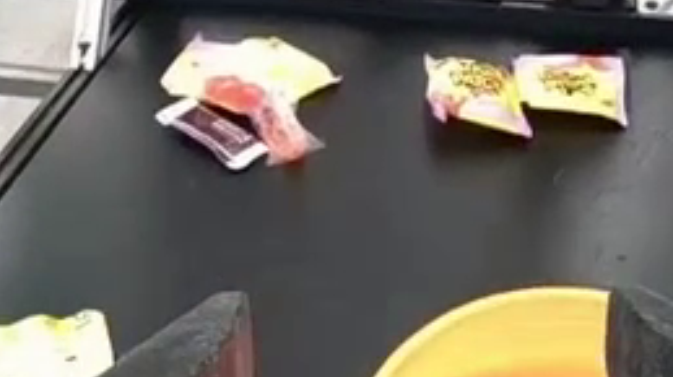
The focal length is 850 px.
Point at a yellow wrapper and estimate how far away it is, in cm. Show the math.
Position in the image: (567, 84)
Endpoints: (519, 84), (625, 91)
Size in pixels = √((625 − 519)² + (91 − 84)²) = 106 px
Physical size ≈ 7.1 cm
Distance = focal length × physical size / size in pixels = 850 × 7.1 / 106 = 56.9 cm
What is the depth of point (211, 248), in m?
0.48
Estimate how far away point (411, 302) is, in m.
0.45
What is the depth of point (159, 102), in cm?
59.3
